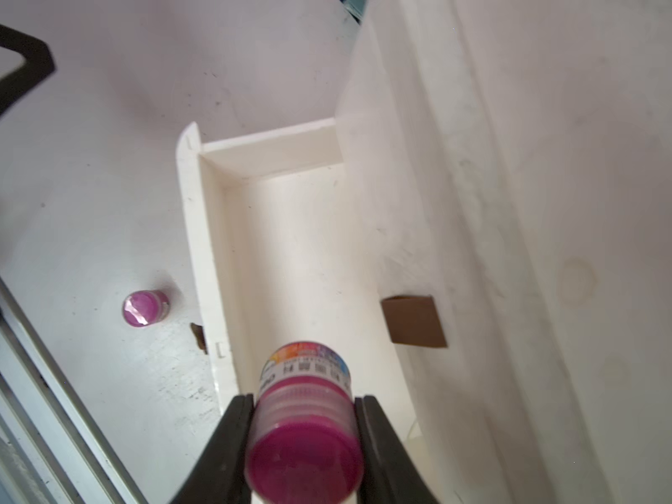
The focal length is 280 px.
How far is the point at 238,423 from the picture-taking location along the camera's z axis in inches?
3.00

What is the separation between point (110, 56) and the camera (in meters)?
0.31

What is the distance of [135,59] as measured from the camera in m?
0.32

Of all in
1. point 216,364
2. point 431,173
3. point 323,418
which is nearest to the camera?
point 323,418

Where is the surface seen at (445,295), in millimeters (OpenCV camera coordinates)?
(39, 15, 107)

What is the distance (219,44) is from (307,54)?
0.363 ft

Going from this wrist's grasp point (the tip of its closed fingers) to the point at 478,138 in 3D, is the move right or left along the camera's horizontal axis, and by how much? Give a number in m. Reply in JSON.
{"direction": "right", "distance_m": 0.050}

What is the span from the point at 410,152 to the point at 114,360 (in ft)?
1.15

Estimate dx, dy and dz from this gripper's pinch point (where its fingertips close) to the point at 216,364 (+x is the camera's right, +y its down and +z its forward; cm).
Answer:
(-6.5, 1.4, 7.2)

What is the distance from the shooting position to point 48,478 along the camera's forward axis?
0.847ft

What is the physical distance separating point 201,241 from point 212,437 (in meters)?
0.12

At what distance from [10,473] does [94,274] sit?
0.20 meters

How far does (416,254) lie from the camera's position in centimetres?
12.0

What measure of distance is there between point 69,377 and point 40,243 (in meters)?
0.14

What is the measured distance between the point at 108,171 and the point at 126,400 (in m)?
0.24

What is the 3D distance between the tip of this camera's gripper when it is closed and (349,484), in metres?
0.03

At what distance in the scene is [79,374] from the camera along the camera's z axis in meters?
0.27

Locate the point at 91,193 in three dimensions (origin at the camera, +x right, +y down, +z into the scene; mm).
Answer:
(-278, -62, 294)

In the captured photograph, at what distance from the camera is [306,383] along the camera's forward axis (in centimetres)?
7.7

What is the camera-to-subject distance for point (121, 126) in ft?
1.01

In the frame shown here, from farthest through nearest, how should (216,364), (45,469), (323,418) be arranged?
(45,469) → (216,364) → (323,418)

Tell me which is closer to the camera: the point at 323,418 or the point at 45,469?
the point at 323,418

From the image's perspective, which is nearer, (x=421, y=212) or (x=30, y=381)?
(x=421, y=212)

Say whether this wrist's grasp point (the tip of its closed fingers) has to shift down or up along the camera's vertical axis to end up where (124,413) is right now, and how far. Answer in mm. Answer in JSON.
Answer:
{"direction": "down", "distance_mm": 110}

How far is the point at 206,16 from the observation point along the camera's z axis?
341mm

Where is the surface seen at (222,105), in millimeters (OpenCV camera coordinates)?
(-139, -166, 332)

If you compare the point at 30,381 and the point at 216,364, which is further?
the point at 30,381
